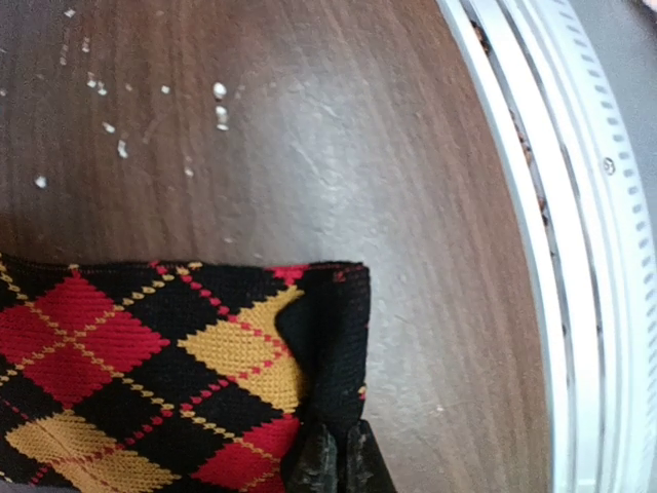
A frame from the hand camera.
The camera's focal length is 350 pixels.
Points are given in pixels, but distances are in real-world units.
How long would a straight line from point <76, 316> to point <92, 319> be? About 0.6cm.
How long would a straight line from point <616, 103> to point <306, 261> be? About 22.5cm.
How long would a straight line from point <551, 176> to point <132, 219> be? About 16.8cm.
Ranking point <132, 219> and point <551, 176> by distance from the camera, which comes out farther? Point <551, 176> is the more distant one.
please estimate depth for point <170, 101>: The depth is 9.3cm.
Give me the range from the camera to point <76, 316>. Roughly 7.9cm from the viewpoint.
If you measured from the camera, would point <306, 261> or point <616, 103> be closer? Point <306, 261> is closer to the camera.
